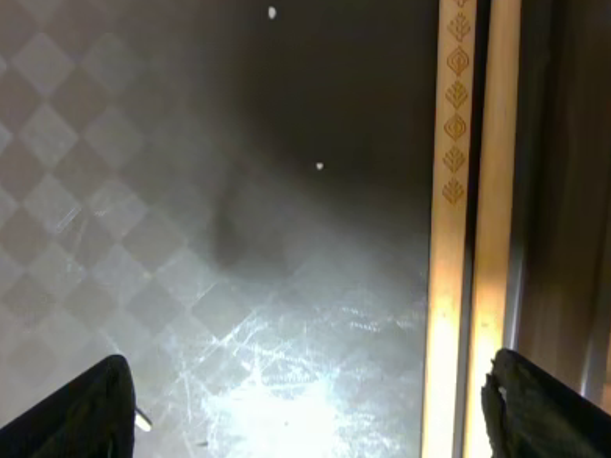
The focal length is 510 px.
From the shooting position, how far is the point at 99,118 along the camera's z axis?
0.125m

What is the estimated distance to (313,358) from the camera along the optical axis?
13.4 centimetres

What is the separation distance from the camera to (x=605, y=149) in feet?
0.385

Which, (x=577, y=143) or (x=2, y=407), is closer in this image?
(x=577, y=143)

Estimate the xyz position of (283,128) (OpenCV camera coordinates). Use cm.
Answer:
(-0.5, -2.4, 12.2)

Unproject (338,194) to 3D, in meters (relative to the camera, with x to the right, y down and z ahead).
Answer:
(0.008, -0.008, 0.124)

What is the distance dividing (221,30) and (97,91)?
0.035 m

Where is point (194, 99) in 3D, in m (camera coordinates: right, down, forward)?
(-0.027, -0.032, 0.122)

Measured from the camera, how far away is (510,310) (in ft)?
0.415

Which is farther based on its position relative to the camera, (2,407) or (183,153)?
(2,407)

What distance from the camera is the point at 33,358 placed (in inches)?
5.56

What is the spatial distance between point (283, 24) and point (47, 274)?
9.0cm

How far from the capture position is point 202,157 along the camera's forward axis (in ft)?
0.410

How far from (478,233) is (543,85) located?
0.037 metres

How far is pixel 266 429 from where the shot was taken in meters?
0.140

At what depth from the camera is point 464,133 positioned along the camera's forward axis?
118 mm

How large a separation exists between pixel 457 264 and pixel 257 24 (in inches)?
2.95

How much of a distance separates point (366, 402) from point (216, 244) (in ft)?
0.188

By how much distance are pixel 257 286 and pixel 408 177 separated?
0.154 ft

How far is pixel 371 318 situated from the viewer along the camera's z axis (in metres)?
0.130
